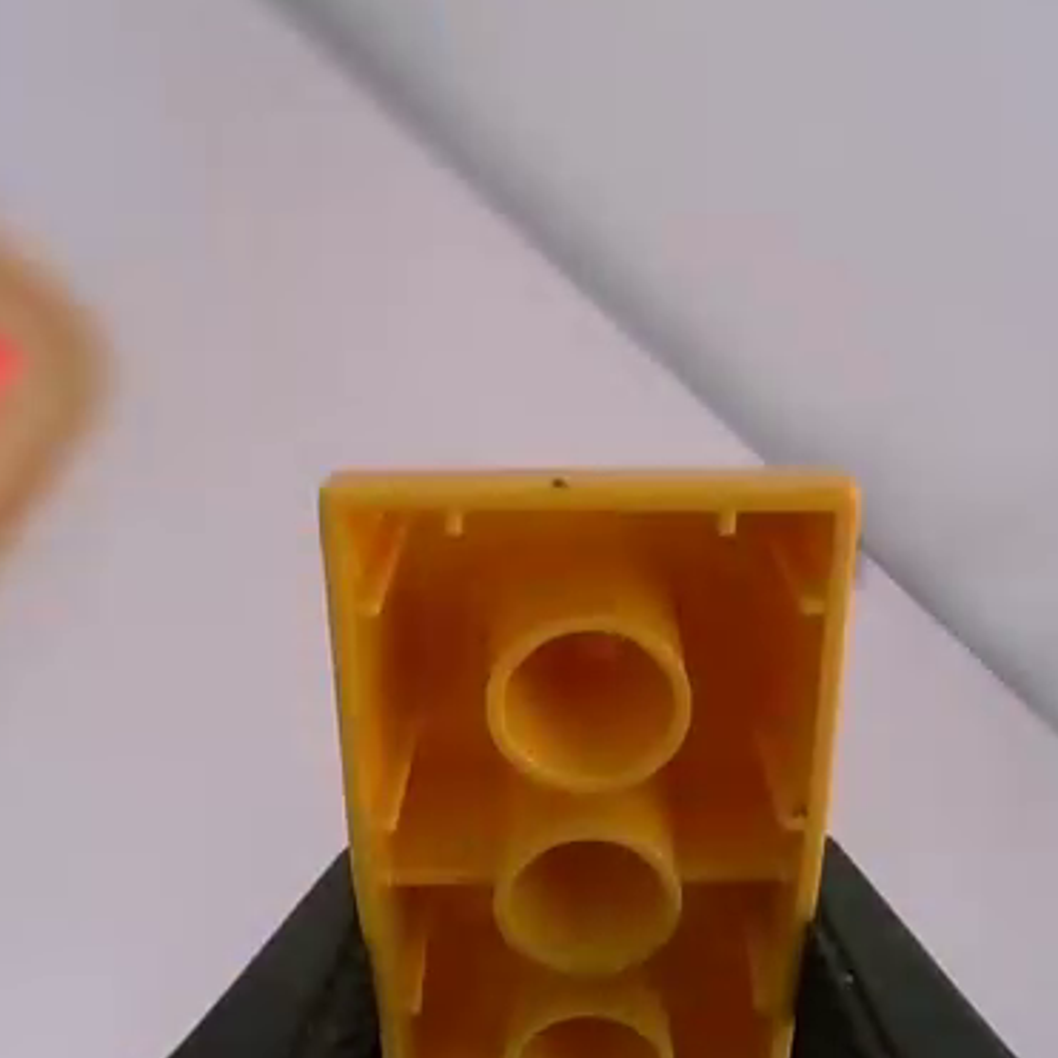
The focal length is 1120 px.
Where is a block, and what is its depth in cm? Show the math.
Position in the image: (591, 660)
Opposite edges: (349, 821), (825, 821)
Apparent size = 825 − 349 = 476 px
Physical size ≈ 3.2 cm
Distance = focal length × physical size ÷ apparent size = 1120 × 3.2 ÷ 476 = 7.5 cm
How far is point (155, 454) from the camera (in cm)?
35.7
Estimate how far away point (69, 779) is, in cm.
30.7
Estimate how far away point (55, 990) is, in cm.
28.7
